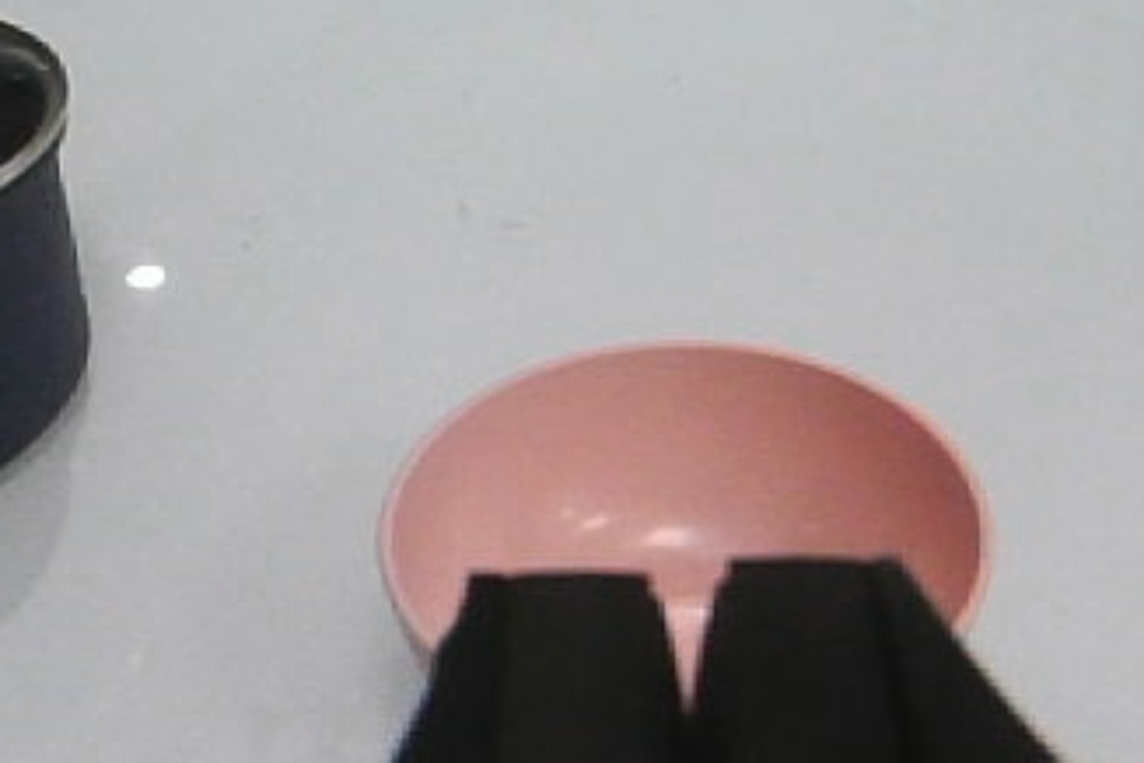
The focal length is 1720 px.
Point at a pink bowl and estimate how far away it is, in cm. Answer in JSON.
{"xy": [669, 460], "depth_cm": 43.6}
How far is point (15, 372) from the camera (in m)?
0.48
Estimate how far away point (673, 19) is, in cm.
76.6
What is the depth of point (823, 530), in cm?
42.7
